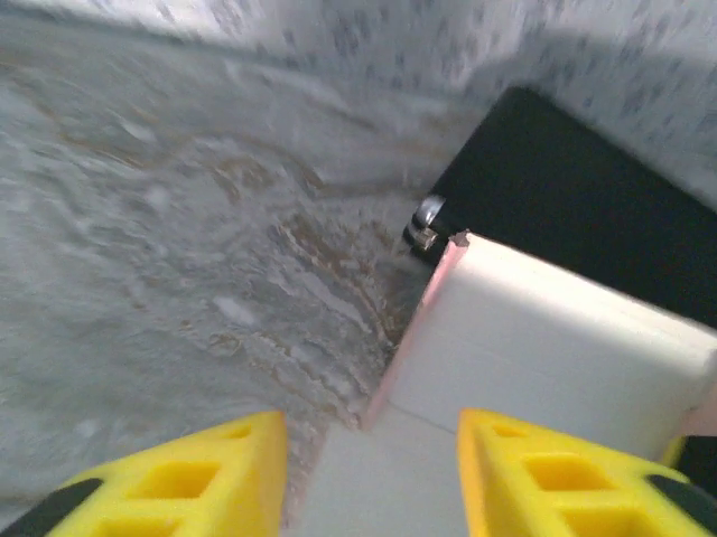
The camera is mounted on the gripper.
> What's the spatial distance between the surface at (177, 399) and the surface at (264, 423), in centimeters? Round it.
Approximately 23 cm.
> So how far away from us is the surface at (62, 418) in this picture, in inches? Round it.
Close to 10 in.
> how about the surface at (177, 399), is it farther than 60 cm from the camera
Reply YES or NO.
NO
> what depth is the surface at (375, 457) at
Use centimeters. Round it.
The camera is 30 cm from the surface at (375, 457).
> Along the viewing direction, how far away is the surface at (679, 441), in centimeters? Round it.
Somewhere near 26 cm.
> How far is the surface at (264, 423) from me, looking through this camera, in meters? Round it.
The depth is 0.08 m.
